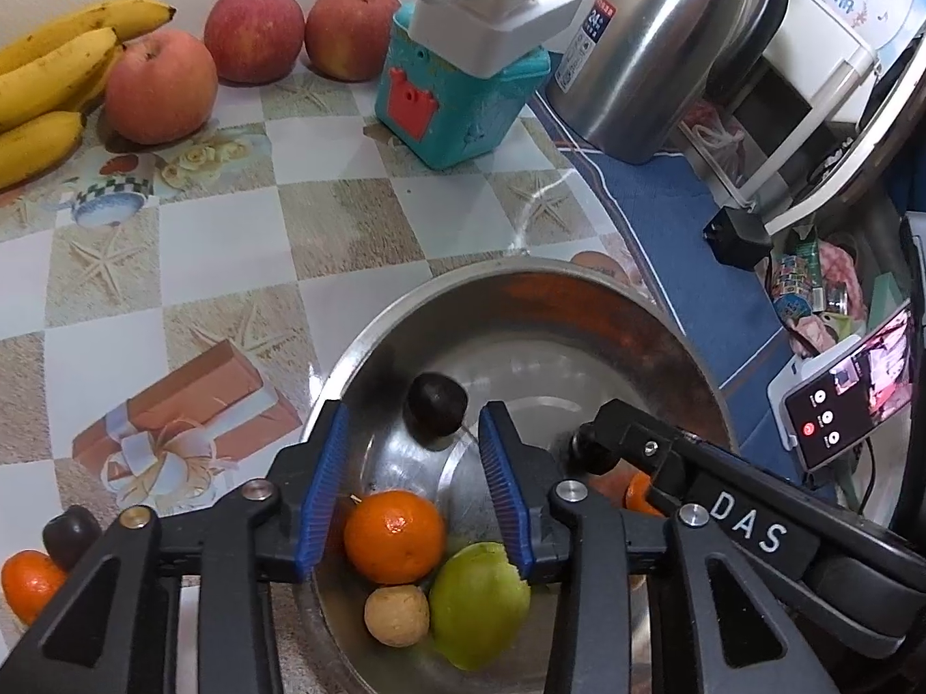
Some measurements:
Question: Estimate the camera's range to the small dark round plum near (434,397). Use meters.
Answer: About 0.162 m.

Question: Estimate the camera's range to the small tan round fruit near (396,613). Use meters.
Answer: About 0.115 m.

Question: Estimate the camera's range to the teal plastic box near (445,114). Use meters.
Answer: About 0.212 m.

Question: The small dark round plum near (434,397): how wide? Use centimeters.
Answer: About 2.5 cm.

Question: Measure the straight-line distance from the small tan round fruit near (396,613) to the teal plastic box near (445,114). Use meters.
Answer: About 0.231 m.

